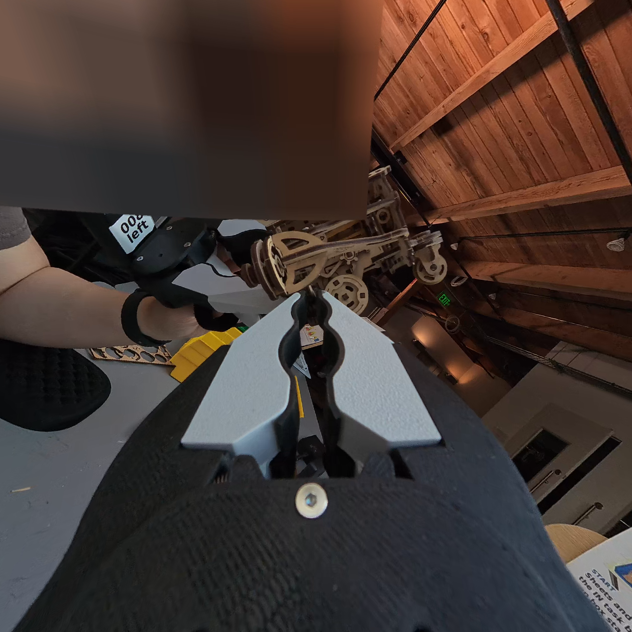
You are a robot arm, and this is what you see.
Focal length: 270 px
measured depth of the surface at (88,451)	0.314 m
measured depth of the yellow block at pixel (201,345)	0.519 m
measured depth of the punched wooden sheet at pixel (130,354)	0.493 m
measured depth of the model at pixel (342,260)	0.154 m
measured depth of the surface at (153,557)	0.043 m
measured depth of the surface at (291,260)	0.141 m
